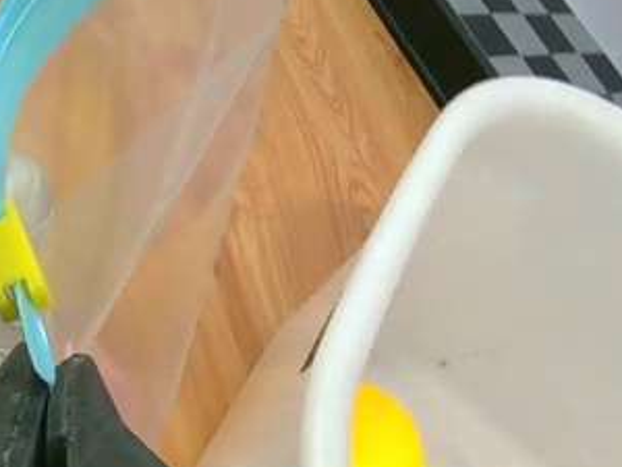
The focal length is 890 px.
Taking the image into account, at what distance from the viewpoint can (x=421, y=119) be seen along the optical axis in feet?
1.923

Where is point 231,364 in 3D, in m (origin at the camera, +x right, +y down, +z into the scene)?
(-0.035, 0.056, 0.386)

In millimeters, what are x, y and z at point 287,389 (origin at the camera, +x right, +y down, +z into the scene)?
(-8, 48, 279)

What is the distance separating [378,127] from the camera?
55.2 cm

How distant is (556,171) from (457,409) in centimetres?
13.3

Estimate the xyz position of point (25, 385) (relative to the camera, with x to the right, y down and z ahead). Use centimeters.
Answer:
(-3.9, 2.1, 11.7)

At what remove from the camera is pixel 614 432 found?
435 mm

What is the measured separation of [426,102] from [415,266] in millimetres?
229

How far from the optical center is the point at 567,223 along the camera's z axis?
38.3 centimetres

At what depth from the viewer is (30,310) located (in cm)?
12.2

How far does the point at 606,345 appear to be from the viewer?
412 millimetres

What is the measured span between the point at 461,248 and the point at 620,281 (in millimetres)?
63

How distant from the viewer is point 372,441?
0.324 meters

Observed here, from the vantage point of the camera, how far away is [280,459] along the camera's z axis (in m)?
0.222

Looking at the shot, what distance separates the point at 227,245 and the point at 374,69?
208 mm

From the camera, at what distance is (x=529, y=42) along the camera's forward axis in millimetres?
638

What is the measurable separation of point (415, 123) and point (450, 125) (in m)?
0.277
